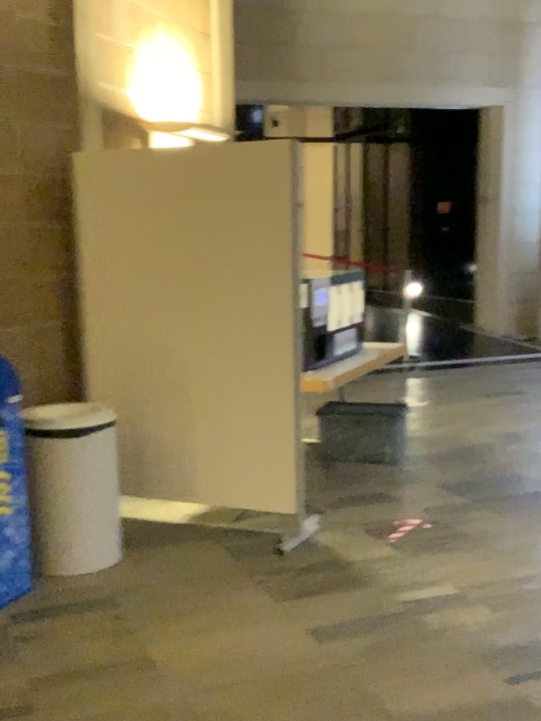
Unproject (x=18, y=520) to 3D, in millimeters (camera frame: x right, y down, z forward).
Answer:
(-1058, 674, 4095)

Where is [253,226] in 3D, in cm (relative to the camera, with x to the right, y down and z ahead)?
(-8, -64, 471)

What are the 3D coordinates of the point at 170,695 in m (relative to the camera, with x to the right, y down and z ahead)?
(-0.34, 1.13, 3.25)

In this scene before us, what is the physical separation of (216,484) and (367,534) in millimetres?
803

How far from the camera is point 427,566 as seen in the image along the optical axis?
14.6ft

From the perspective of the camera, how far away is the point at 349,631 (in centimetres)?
375

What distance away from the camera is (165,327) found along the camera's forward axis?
4.91 metres

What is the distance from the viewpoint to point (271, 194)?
4.67m

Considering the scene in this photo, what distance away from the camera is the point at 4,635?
3.78 meters

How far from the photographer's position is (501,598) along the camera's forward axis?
159 inches

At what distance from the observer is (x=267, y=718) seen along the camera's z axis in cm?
309

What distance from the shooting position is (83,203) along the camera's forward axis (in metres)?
4.96

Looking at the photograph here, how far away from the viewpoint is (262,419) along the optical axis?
4803 mm
